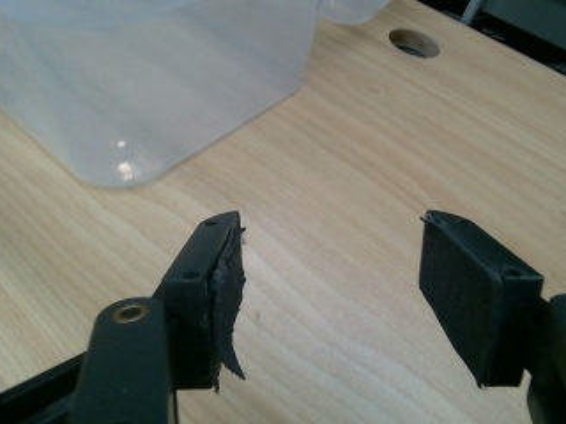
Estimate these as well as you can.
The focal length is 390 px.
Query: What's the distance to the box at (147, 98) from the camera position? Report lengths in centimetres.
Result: 18.1 centimetres
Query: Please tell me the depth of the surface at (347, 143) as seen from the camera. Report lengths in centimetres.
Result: 25.4 centimetres
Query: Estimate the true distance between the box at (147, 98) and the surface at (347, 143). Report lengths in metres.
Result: 0.129 metres
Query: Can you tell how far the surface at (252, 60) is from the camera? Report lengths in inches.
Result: 8.8 inches
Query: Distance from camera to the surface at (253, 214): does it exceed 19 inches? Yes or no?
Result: no
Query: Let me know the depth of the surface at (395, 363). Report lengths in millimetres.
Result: 171 millimetres
